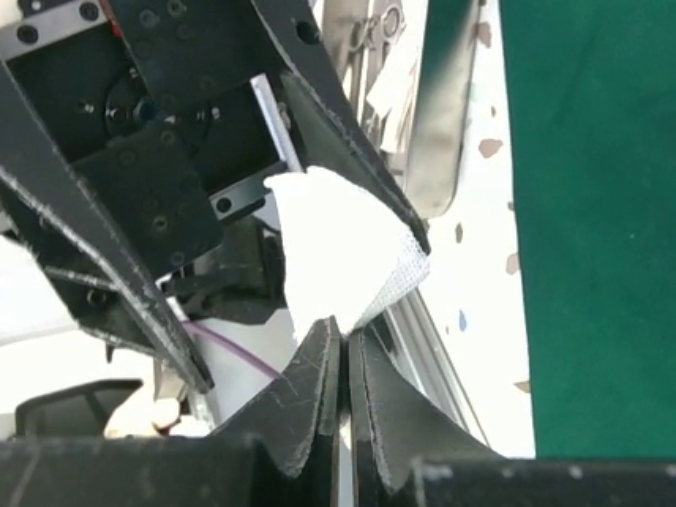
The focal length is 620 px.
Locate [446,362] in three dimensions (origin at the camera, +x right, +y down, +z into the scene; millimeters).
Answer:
(74, 74, 423)

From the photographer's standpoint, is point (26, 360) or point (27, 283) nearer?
point (27, 283)

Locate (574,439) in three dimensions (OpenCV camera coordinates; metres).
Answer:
(0.124, 0.098, 0.322)

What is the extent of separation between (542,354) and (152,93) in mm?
248

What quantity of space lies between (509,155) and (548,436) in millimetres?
163

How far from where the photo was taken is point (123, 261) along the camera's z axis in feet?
0.540

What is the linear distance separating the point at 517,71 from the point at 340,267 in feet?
0.889

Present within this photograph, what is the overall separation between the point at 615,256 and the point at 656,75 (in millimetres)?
86

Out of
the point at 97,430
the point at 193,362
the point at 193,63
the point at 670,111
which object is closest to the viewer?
the point at 193,362

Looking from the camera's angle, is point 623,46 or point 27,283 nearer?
point 623,46

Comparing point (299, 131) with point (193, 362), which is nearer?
point (193, 362)

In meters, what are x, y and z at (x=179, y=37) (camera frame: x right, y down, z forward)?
(-0.052, -0.071, 0.203)

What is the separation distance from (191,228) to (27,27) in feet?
0.263

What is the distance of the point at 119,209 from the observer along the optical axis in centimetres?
20.8

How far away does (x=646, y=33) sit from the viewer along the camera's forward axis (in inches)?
11.18

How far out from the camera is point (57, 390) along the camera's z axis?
2.216 m

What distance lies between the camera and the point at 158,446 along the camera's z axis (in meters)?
0.034

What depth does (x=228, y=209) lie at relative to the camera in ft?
0.782

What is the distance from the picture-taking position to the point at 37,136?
17.3 centimetres

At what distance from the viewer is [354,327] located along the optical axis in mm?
128

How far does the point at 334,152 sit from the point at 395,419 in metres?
0.122

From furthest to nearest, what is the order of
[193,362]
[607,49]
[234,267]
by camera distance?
[234,267] → [607,49] → [193,362]

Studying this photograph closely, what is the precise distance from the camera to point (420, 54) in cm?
37.3
